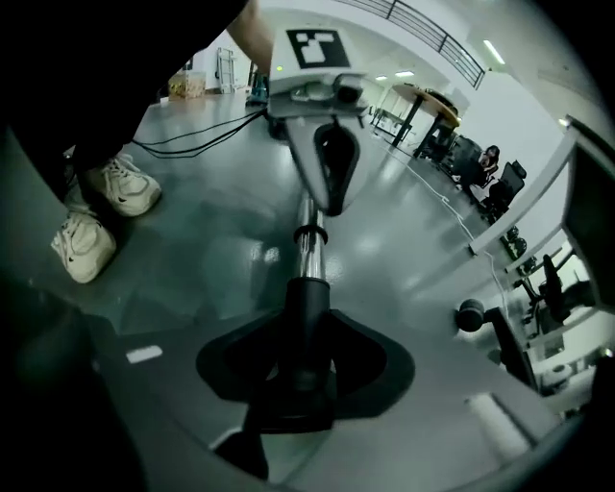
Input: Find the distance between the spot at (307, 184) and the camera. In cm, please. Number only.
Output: 15.1
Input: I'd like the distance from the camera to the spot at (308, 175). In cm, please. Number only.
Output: 14.7
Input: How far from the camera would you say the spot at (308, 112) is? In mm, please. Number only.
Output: 128
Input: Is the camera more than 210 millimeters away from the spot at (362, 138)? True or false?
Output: False.
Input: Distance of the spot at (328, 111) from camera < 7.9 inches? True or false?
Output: True.
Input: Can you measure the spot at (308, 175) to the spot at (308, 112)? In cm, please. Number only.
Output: 7.3
